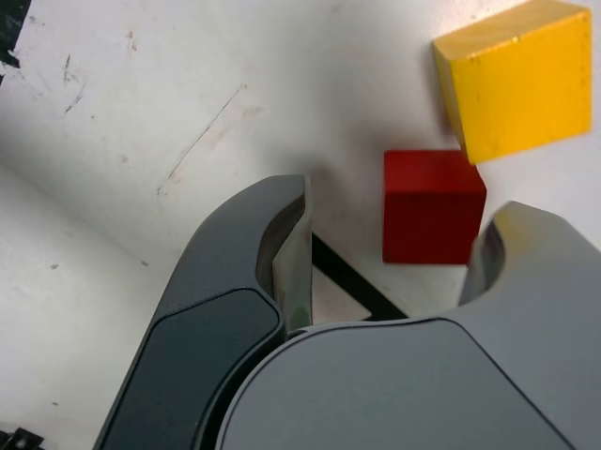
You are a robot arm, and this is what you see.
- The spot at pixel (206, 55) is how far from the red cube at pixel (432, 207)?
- 4.6 inches
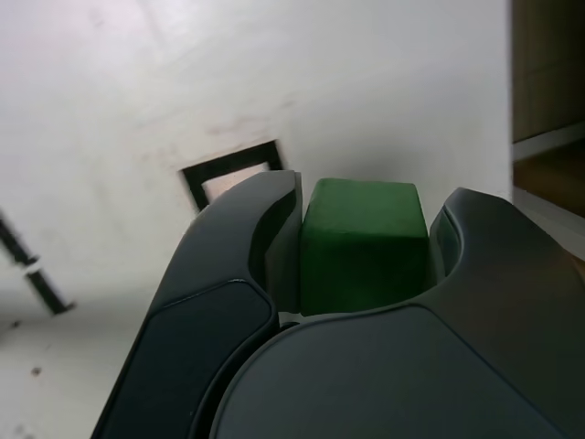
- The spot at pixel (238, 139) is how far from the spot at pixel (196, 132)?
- 1.5 inches
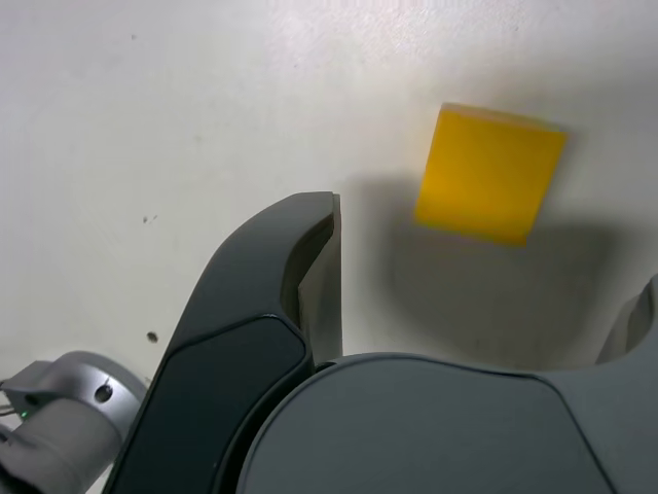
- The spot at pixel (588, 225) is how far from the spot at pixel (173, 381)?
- 6.6 inches
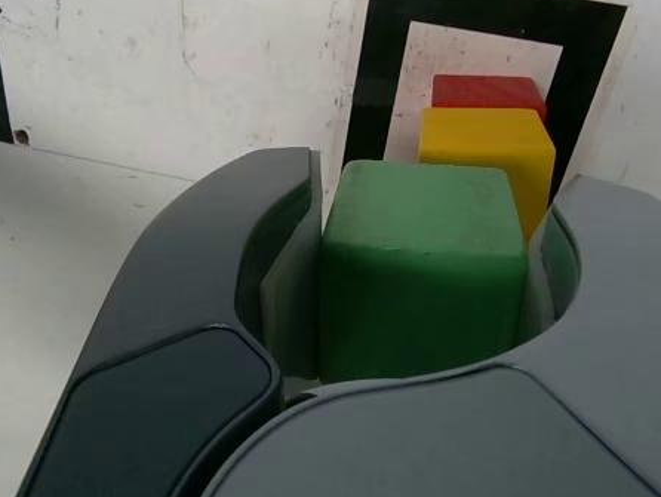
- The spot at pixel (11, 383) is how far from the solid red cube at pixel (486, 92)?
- 14.5 inches
